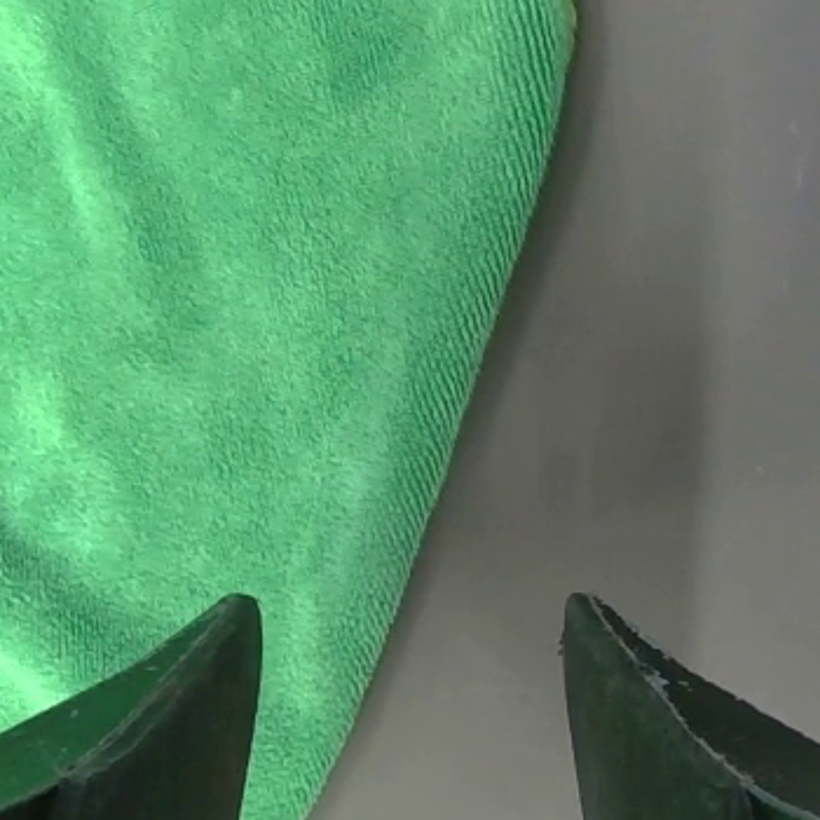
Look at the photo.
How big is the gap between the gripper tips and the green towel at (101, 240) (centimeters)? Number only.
9.5
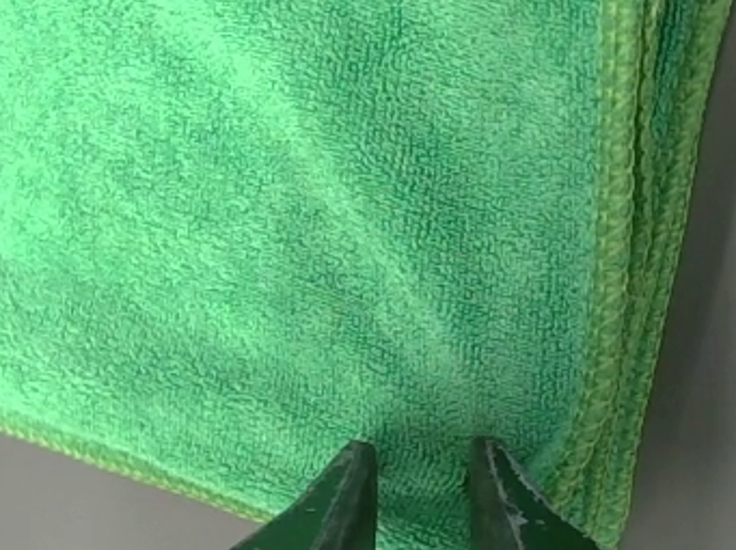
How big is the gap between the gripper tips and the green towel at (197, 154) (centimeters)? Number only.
6.9
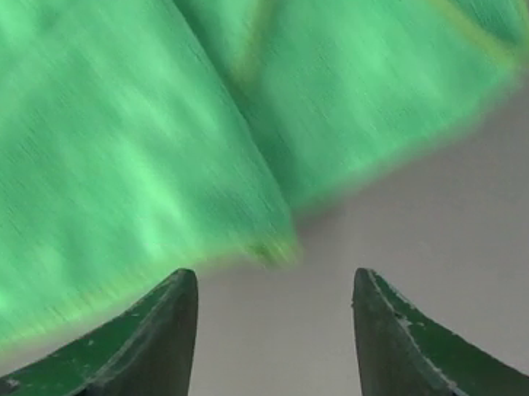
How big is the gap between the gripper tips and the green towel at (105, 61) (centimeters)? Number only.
10.6
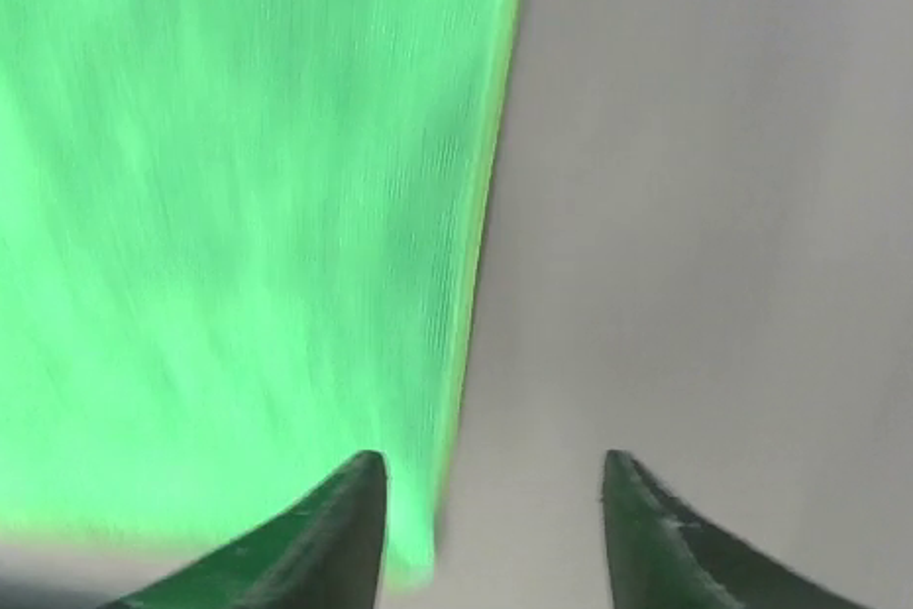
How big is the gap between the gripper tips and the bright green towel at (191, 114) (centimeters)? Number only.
11.9
